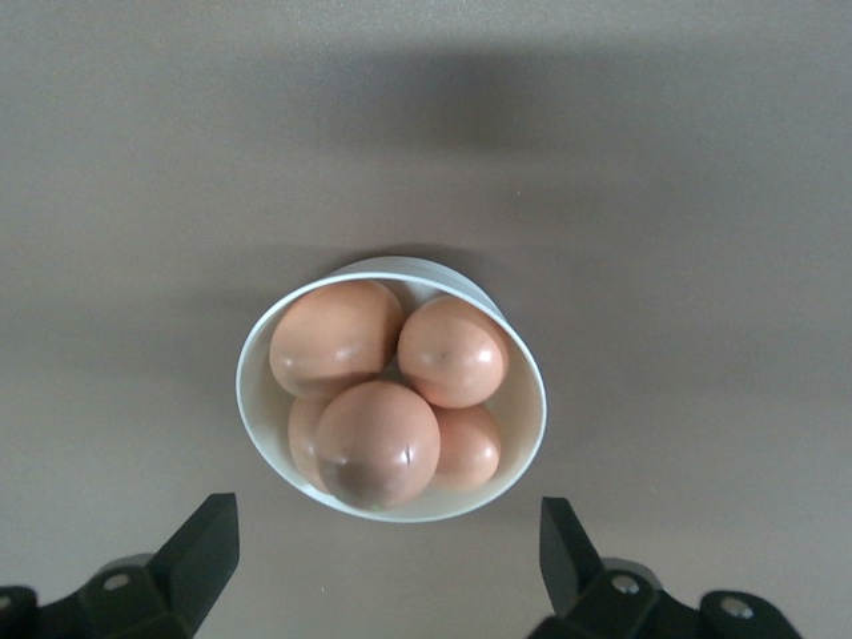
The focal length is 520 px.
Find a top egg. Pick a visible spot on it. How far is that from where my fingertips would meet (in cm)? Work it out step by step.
Where the fingertips would meet: at (395, 509), depth ≈ 16.4 cm
Top egg: at (454, 352), depth ≈ 18.1 cm
Forward = object depth - fingertip depth = 18.1 - 16.4 = 1.7 cm
Right of the fingertips ≈ 2.0 cm
Down from the fingertips ≈ -4.9 cm
Distance = sqrt(forward^2 + right^2 + down^2) = sqrt(1.7^2 + 2.0^2 + (-4.9)^2) = 5.6 cm
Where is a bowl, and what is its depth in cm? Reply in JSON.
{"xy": [416, 280], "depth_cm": 18.7}
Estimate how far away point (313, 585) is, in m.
0.33
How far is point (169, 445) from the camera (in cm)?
27.9
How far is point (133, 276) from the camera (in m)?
0.23
